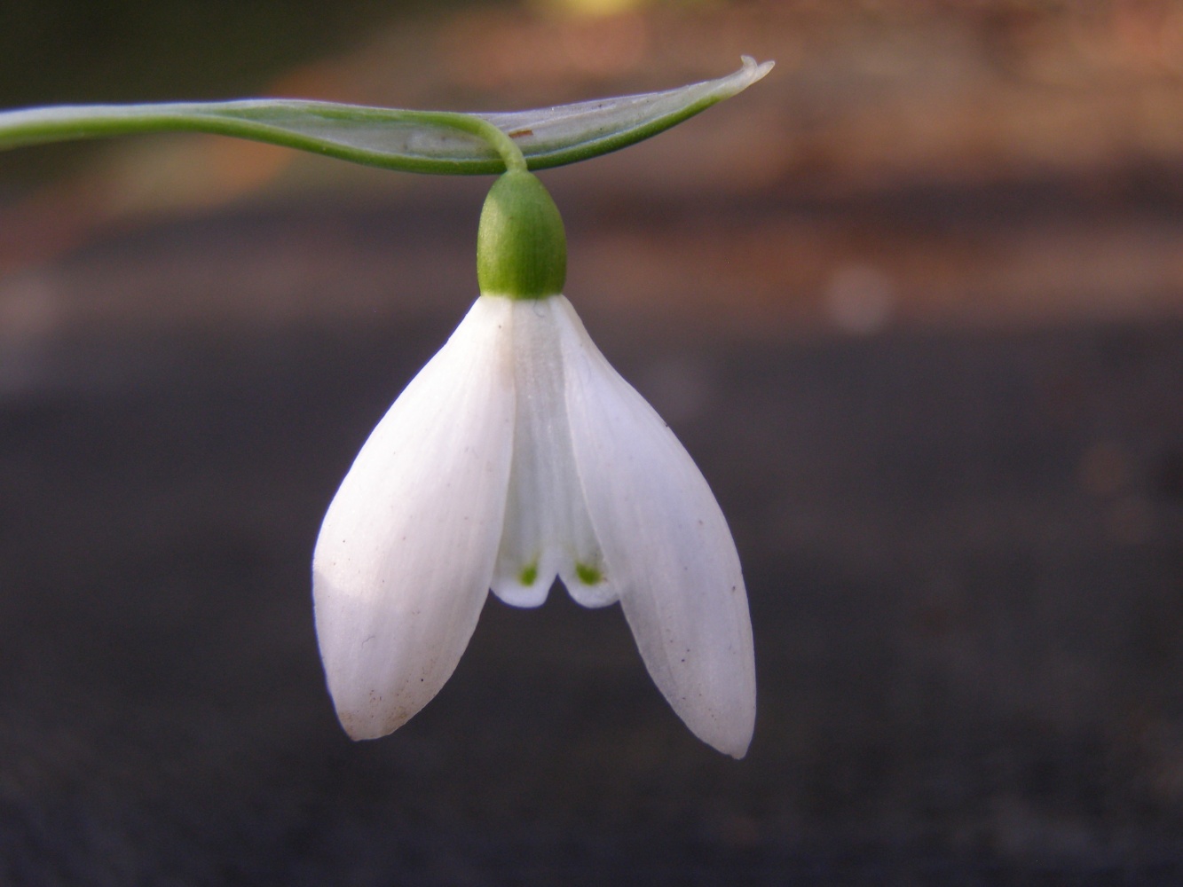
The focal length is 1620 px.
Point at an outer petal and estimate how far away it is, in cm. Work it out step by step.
Location: (664, 548)
Endpoints: (564, 300), (742, 754)
Size in pixels = sqrt((742 - 564)**2 + (754 - 300)**2) = 488 px
Real size ~ 1.9 cm
Distance from the camera = focal length * real size / size in pixels = 1620 * 1.9 / 488 = 6.3 cm
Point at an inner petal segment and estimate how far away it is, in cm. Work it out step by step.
Location: (544, 481)
Endpoints: (532, 301), (544, 599)
Size in pixels = sqrt((544 - 532)**2 + (599 - 301)**2) = 298 px
Real size ~ 1.2 cm
Distance from the camera = focal length * real size / size in pixels = 1620 * 1.2 / 298 = 6.5 cm
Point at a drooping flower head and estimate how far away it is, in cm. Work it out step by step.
Location: (526, 506)
Endpoints: (498, 179), (706, 741)
Size in pixels = sqrt((706 - 498)**2 + (741 - 179)**2) = 599 px
Real size ~ 2.4 cm
Distance from the camera = focal length * real size / size in pixels = 1620 * 2.4 / 599 = 6.5 cm
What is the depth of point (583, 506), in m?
0.066
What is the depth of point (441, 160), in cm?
6.8
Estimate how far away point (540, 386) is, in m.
0.066
